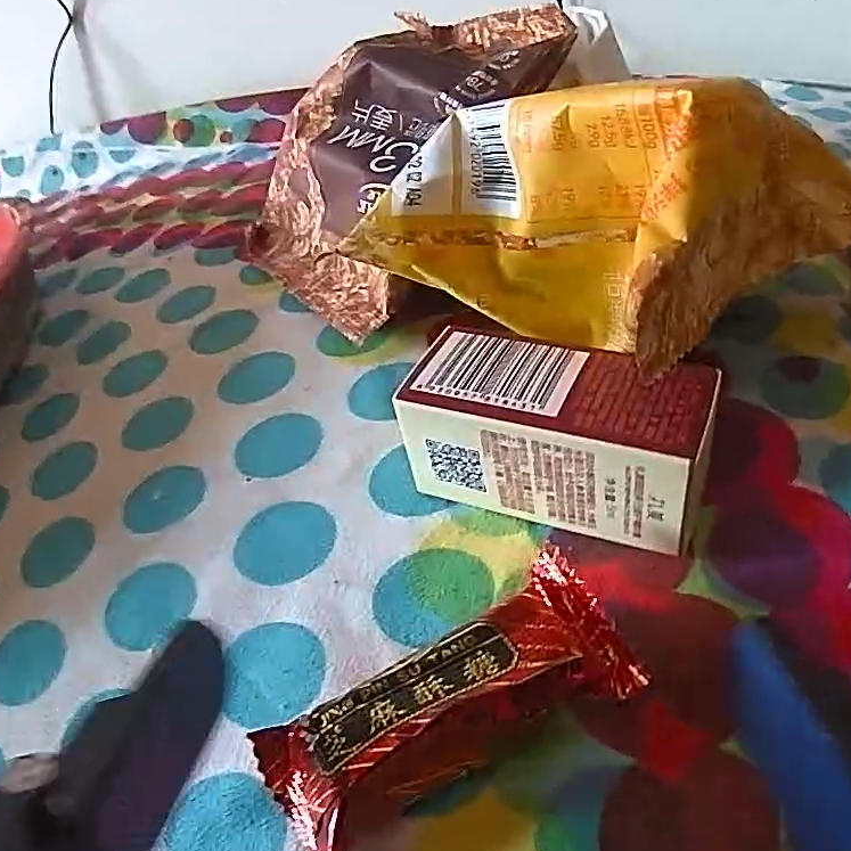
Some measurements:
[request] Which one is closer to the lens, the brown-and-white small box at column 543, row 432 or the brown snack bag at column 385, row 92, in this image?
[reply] brown-and-white small box
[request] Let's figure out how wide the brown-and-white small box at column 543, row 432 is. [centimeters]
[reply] 3.6
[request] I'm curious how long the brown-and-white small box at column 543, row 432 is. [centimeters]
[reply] 6.2
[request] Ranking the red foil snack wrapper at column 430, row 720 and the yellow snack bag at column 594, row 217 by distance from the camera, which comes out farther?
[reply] yellow snack bag
